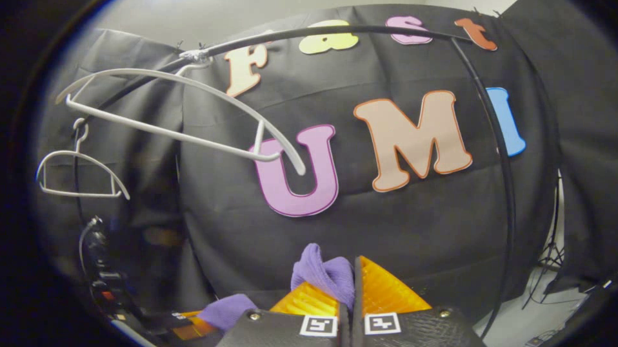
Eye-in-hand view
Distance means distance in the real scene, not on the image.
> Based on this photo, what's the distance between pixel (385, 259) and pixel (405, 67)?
72.6 centimeters
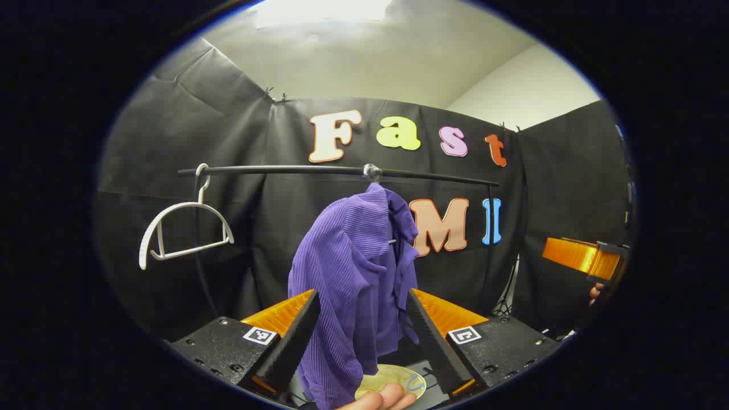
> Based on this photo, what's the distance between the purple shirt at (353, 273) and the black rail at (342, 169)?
21.3 centimeters
